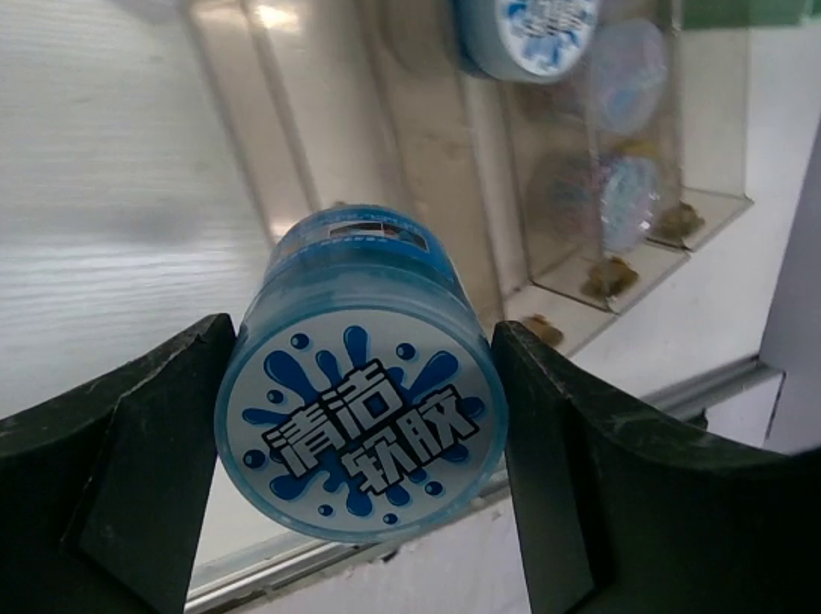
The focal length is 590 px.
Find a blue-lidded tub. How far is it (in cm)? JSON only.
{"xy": [360, 410], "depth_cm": 11.7}
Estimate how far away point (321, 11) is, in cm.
25.8
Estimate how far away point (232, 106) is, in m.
0.246
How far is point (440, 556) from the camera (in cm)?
41.6
